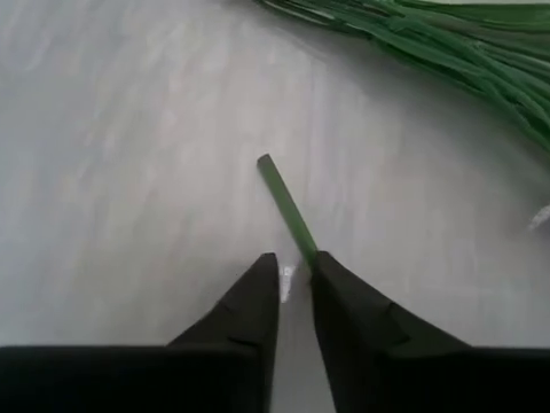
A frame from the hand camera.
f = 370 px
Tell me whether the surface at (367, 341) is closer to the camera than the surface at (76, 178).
Yes.
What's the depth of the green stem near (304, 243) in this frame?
Around 110 mm.
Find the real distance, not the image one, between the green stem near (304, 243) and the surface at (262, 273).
Around 25 mm.
